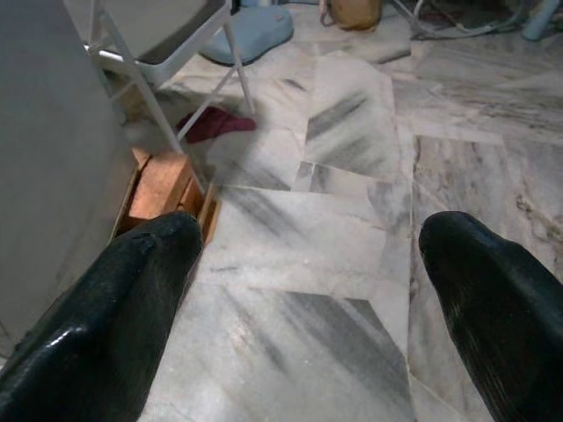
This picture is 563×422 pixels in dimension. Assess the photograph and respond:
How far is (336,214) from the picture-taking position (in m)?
0.973

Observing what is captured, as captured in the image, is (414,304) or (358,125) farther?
(358,125)

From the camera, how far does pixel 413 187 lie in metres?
1.040

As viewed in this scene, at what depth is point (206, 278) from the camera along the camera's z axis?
0.856 m

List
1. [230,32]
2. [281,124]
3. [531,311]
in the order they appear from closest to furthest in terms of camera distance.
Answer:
[531,311], [230,32], [281,124]

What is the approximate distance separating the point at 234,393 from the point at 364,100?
3.411 feet

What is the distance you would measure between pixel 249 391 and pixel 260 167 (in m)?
0.608

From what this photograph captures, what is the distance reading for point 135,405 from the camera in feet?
0.236

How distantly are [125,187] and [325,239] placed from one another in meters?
0.491

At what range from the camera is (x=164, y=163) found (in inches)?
32.41

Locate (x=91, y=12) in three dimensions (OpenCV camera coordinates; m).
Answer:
(-0.338, -0.345, 0.634)

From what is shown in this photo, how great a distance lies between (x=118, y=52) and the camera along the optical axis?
0.713 m

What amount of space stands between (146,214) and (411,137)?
870mm

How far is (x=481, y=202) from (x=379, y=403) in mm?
628

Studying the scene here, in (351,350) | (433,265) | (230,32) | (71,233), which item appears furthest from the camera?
(230,32)

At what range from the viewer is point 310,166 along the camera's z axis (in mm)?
1082

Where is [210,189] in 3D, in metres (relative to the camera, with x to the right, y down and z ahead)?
(-0.192, -0.046, 0.964)

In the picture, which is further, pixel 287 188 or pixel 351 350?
pixel 287 188

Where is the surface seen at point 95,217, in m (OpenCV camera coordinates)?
(-0.321, 0.019, 0.614)

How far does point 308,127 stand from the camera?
1197 millimetres

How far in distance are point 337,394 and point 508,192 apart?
76.8 centimetres

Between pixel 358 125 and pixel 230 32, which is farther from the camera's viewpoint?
pixel 358 125

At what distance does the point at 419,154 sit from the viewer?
3.702 feet
